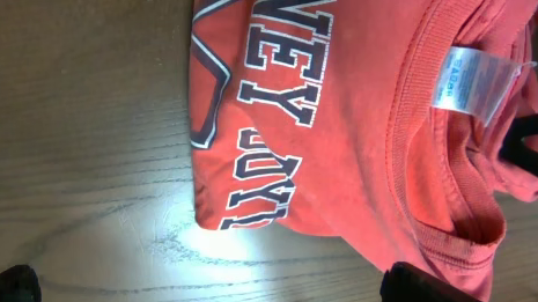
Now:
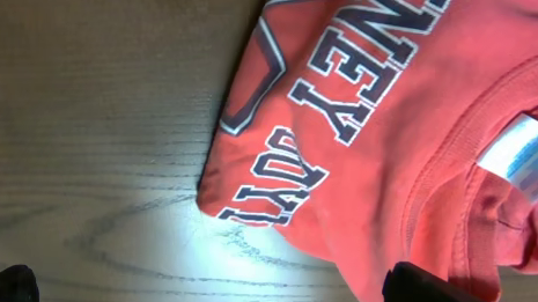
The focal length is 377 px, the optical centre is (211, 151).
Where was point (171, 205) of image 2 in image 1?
[102, 219]
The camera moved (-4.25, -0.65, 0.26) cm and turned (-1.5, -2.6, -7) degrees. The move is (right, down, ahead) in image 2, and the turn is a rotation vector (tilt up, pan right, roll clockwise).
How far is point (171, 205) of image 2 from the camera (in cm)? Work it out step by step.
Match in image 1: (102, 219)
Lens distortion: small
With the camera's turn undone = (102, 219) rotated by (1.5, 2.6, 7) degrees = (114, 196)
Disparity in x = 114 - 171 = -57 px
Pixels from centre = 114 - 211 = -97 px
Depth = (focal length * move right - pixels from centre * move ahead) / disparity = (377 * (-4.25) - (-97) * 0.26) / (-57) = (-1602.25 - (-25.22)) / (-57) = -1577.03 / (-57) = 27.7 cm
